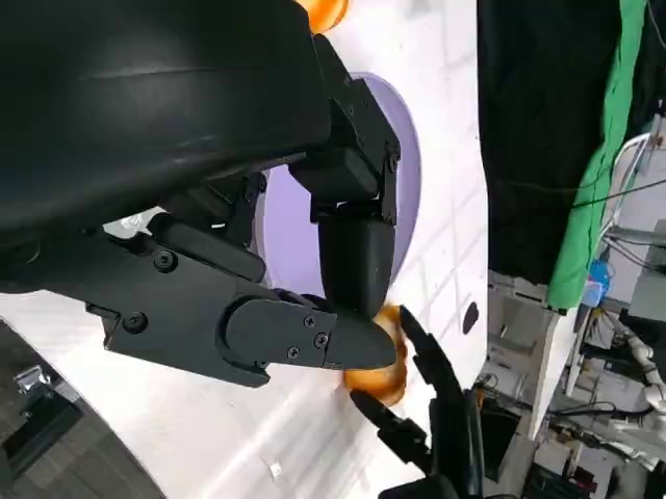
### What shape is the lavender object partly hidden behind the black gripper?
It has a rounded, plate-like outline.

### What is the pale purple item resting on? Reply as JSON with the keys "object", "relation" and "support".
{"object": "pale purple item", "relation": "on", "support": "white table"}

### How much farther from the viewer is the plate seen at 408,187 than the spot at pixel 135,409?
15.2 cm

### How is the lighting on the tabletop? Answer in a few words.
Bright, with some glare

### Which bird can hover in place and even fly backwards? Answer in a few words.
The hummingbird

